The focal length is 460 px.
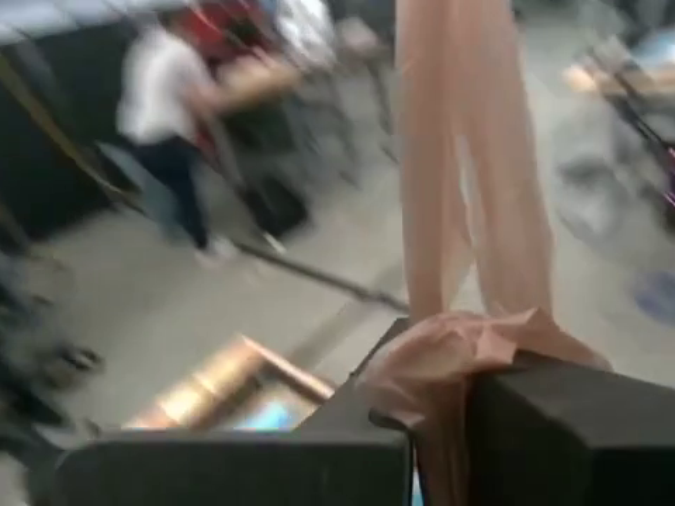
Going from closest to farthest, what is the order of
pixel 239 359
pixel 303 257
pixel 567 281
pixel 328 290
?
pixel 239 359
pixel 567 281
pixel 328 290
pixel 303 257

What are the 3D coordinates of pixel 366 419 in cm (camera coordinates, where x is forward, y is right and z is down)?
(6.1, 0.4, 2.2)

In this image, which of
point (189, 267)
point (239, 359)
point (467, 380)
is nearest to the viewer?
point (467, 380)

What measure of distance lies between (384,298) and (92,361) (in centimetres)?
176.4

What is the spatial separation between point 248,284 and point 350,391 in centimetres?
304.9

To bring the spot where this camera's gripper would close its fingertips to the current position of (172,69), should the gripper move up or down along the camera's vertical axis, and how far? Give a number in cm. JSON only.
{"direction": "up", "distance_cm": 114.9}

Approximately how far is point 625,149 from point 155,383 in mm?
2980

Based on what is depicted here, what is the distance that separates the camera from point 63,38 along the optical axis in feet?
13.452

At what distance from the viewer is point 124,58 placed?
436.9 centimetres

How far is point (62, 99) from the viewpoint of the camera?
4.119 metres

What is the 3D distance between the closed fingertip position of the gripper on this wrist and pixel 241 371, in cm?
94.8

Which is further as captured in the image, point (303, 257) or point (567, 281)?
point (303, 257)

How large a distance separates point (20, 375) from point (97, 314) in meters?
3.100

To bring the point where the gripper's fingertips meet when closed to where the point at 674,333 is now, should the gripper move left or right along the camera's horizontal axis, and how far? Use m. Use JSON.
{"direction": "right", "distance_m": 1.334}

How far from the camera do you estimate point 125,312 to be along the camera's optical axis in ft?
10.404

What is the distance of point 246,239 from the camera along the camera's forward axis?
3638 millimetres

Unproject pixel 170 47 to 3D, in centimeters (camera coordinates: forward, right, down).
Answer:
(287.0, -101.9, -126.7)

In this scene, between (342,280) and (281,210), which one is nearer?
(342,280)

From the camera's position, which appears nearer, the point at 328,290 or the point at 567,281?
the point at 567,281

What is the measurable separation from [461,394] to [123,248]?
4530 mm

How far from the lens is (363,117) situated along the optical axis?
4663 mm

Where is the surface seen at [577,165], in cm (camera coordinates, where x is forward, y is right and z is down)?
(314.0, 172.7, -63.2)

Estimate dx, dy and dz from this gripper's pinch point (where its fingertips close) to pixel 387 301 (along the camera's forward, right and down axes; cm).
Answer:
(234.8, 25.8, 24.5)

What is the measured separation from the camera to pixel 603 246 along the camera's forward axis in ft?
7.519

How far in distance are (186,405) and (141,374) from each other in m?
1.783

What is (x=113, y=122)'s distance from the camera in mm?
4386

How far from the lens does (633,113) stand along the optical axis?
2.193 meters
